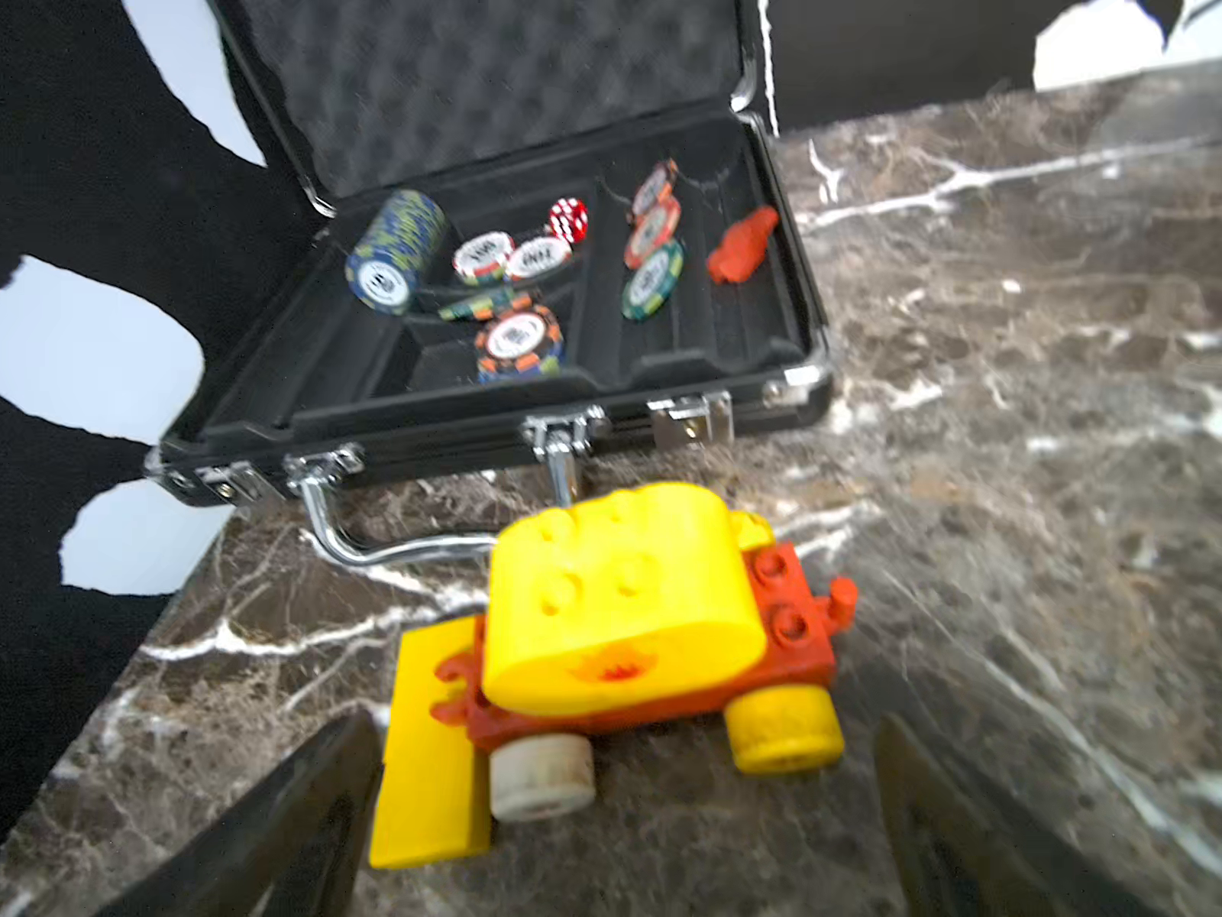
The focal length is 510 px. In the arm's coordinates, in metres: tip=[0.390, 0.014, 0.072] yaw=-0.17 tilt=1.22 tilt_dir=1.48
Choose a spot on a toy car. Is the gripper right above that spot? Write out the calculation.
Toy car: pixel (653, 616)
Where the gripper would land: (670, 798)
Gap right in the picture ≈ 0.007 m, ignoring height (the point only appears left of the landing spot because of the viewpoint)
Gap up in the picture ≈ 0.017 m
Picture right, in the arm's axes = (cos(yaw), sin(yaw)) = (cos(-0.17), sin(-0.17)) = (0.986, -0.169)
Picture up, in the arm's axes = (-sin(yaw), cos(yaw)) = (0.169, 0.986)
Move = gap right × picture right + gap up × picture up = 0.007 × (0.986, -0.169) + 0.017 × (0.169, 0.986) = (0.010, 0.016) m
New position = tip + move = (0.390, 0.014) + (0.010, 0.016) = (0.400, 0.030) m
Distance to move = √(0.010² + 0.016²) = 0.019 m
Lined up (within 0.02 m)? 0.019 < 0.02, so yes
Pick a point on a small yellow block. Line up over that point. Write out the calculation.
Small yellow block: pixel (434, 819)
Where the gripper would land: (670, 798)
Gap right in the picture ≈ -0.061 m
Gap up in the picture ≈ -0.004 m
Picture right, in the arm's axes = (cos(yaw), sin(yaw)) = (cos(-0.17), sin(-0.17)) = (0.986, -0.169)
Picture up, in the arm's axes = (-sin(yaw), cos(yaw)) = (0.169, 0.986)
Move = gap right × picture right + gap up × picture up = -0.061 × (0.986, -0.169) + (-0.004) × (0.169, 0.986) = (-0.061, 0.006) m
New position = tip + move = (0.390, 0.014) + (-0.061, 0.006) = (0.329, 0.020) m
Distance to move = √((-0.061)² + 0.006²) = 0.061 m
Already lined up (within 0.02 m)? 0.061 ≥ 0.02, so no
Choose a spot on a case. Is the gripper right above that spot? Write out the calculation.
Case: pixel (500, 106)
Where the gripper would land: (670, 798)
Gap right in the picture ≈ -0.072 m
Gap up in the picture ≈ 0.330 m
Picture right, in the arm's axes = (cos(yaw), sin(yaw)) = (cos(-0.17), sin(-0.17)) = (0.986, -0.169)
Picture up, in the arm's axes = (-sin(yaw), cos(yaw)) = (0.169, 0.986)
Move = gap right × picture right + gap up × picture up = -0.072 × (0.986, -0.169) + 0.330 × (0.169, 0.986) = (-0.015, 0.338) m
New position = tip + move = (0.390, 0.014) + (-0.015, 0.338) = (0.375, 0.352) m
Distance to move = √((-0.015)² + 0.338²) = 0.338 m
Lined up (within 0.02 m)? 0.338 ≥ 0.02, so no
